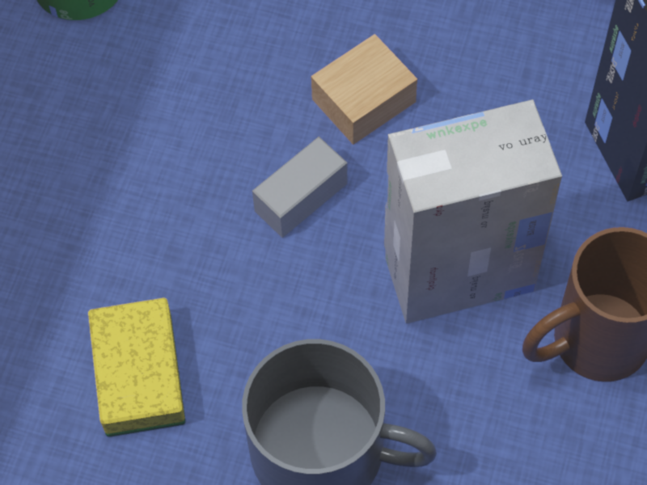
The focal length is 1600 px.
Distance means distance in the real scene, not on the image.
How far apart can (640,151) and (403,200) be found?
20.3 cm

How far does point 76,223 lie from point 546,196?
1.194 ft

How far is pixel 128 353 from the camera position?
1105 millimetres

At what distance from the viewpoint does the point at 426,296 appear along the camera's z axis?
3.635ft

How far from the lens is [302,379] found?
3.621ft

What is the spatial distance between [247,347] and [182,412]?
2.89 inches

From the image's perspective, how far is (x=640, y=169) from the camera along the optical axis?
1.140 m

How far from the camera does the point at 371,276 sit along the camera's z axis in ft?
3.806

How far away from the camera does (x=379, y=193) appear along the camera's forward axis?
119.0 centimetres

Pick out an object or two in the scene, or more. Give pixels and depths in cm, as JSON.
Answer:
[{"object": "box", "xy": [468, 209], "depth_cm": 100.4}]

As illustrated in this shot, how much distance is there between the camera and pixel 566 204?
1183 millimetres

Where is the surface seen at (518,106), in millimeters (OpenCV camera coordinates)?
(124, -87, 1019)

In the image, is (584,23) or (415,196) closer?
(415,196)

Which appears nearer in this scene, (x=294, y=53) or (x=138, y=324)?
(x=138, y=324)

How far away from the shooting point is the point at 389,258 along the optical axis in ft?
3.752

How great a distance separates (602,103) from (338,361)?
0.915 ft

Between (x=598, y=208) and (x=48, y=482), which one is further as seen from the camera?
(x=598, y=208)

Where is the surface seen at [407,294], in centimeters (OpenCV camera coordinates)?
(5.7, 3.6, 110.1)
